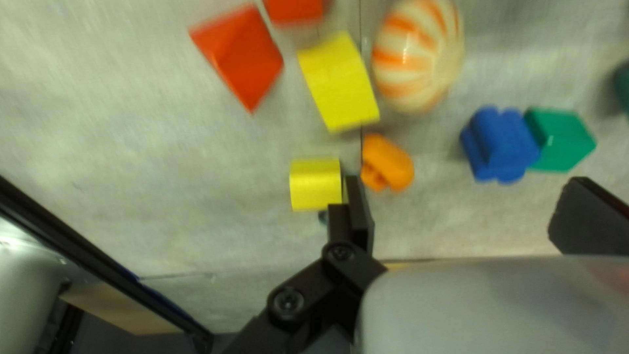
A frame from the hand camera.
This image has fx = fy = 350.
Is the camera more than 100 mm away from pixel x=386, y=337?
No.

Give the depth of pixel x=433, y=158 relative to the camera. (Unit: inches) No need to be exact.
12 in.

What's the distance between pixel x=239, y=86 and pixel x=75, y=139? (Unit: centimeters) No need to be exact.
16 cm.

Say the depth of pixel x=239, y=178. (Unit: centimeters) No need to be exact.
31 cm.

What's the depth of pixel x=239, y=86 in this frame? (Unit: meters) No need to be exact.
0.19 m.

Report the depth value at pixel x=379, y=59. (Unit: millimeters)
177 mm.

